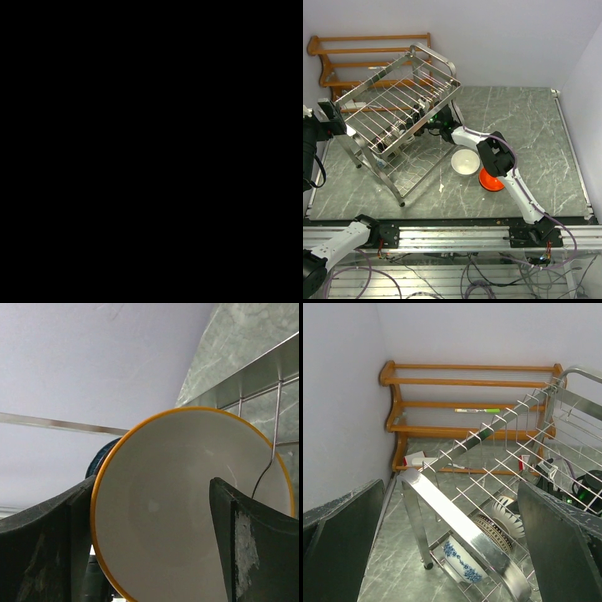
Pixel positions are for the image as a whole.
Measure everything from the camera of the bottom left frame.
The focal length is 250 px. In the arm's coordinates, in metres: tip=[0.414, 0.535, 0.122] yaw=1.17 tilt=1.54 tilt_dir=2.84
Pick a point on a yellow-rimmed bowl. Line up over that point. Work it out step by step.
Yellow-rimmed bowl: at (178, 514)
Going straight down, the gripper lands at: (297, 499)
Gap right in the picture: about -0.001 m
Gap up in the picture: about -0.021 m
Picture right, in the arm's axes = (cos(yaw), sin(yaw)) = (cos(1.17), sin(1.17)) = (0.390, 0.921)
Picture up, in the arm's axes = (-sin(yaw), cos(yaw)) = (-0.921, 0.390)
Move = gap right * picture right + gap up * picture up = -0.001 * (0.390, 0.921) + (-0.021) * (-0.921, 0.390) = (0.019, -0.009) m
Goal = tip + move = (0.414, 0.535) + (0.019, -0.009) = (0.433, 0.526) m
Distance to move = sqrt(0.019^2 + (-0.009)^2) = 0.021 m
Lined up before moving (within 0.02 m)? 0.021 >= 0.02, so no
